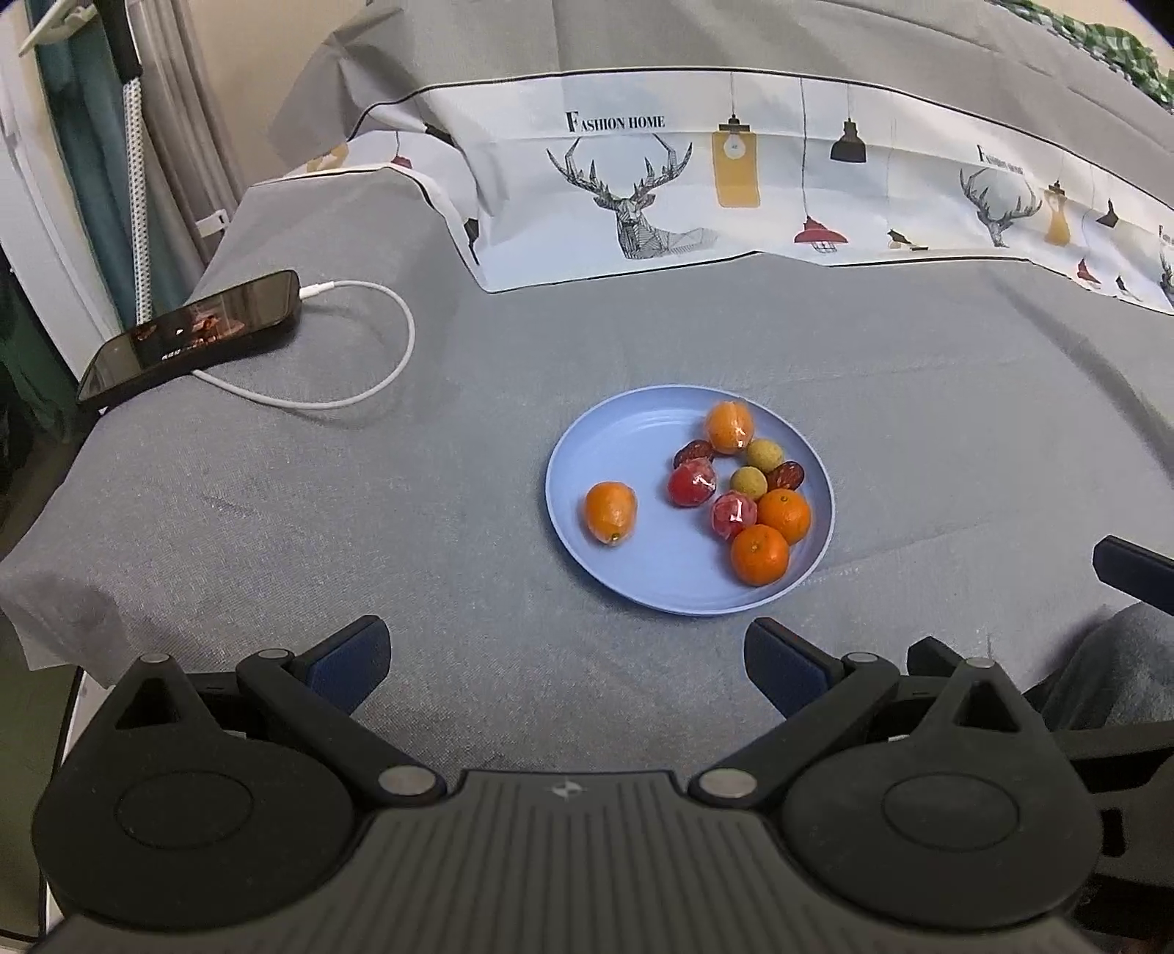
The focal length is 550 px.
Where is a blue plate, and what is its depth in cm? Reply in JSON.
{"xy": [674, 568], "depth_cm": 33.6}
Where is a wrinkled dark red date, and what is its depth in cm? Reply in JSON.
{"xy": [698, 448], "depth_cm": 37.9}
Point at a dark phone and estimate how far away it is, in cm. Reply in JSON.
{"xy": [226, 326], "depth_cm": 25.9}
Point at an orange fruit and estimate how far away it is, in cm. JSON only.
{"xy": [760, 555], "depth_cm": 30.9}
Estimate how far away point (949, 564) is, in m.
0.32
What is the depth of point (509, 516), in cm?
34.9
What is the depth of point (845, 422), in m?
0.41
